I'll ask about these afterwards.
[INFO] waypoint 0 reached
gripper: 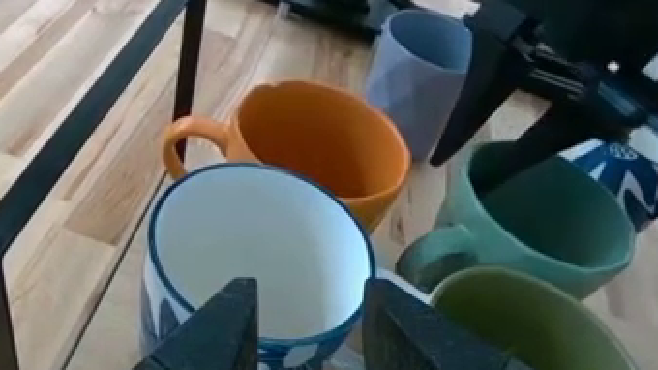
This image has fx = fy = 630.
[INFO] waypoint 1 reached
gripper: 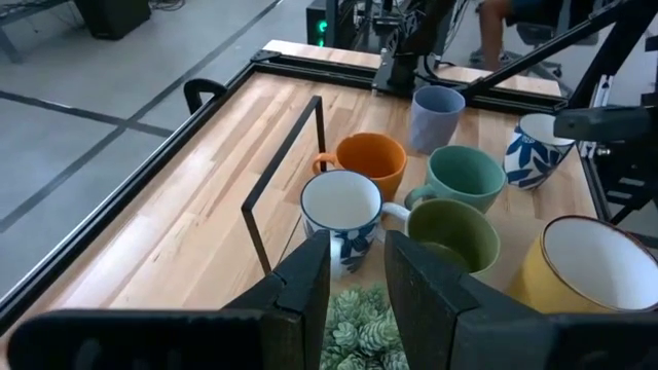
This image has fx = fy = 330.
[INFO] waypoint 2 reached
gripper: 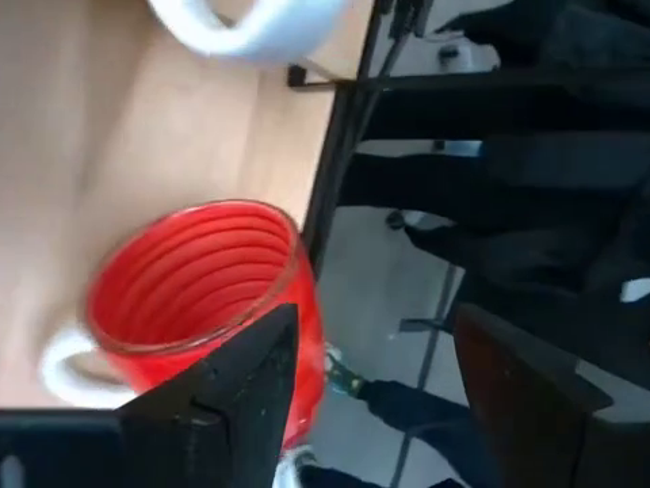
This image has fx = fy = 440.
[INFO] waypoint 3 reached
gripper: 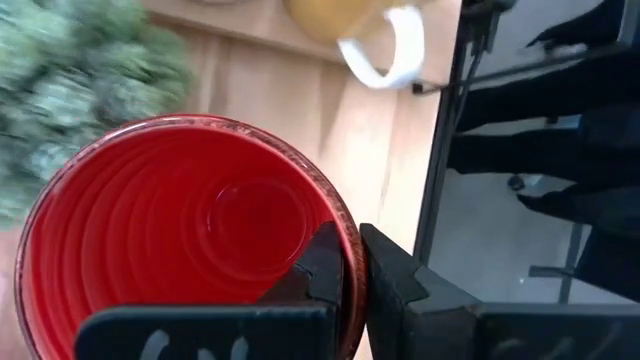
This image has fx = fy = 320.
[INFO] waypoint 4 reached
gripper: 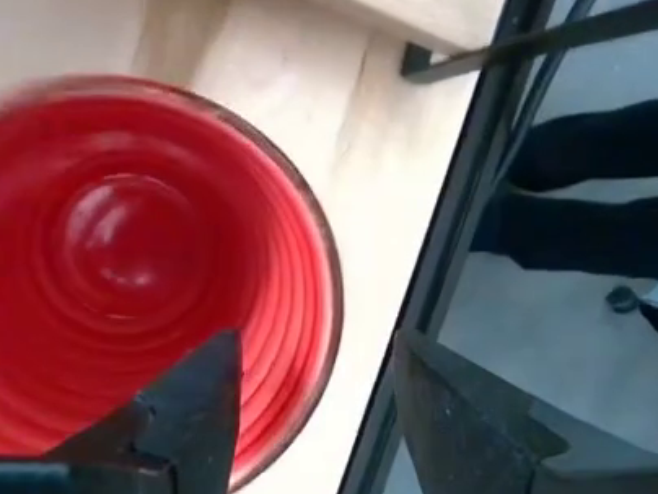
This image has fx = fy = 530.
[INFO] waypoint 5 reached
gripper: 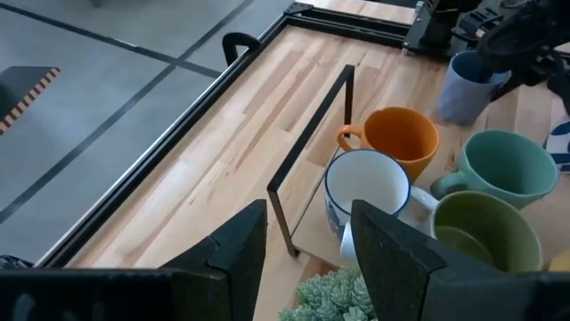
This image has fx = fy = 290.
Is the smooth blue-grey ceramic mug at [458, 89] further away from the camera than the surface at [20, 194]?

No

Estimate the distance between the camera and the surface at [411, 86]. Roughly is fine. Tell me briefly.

The surface at [411, 86] sits about 23 inches away.

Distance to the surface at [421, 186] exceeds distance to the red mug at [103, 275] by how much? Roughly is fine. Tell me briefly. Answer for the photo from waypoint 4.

2 inches, approximately.

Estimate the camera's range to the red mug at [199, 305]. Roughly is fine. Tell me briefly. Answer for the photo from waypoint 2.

That's 8 inches.

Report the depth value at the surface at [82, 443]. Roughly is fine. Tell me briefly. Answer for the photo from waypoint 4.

Around 2 inches.

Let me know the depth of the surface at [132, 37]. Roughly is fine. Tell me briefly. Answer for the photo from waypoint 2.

Depth: 7 inches.

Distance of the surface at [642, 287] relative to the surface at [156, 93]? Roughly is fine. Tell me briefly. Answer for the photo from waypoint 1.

The distance is about 109 inches.

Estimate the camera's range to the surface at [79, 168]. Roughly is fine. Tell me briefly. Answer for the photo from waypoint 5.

It's about 67 inches away.

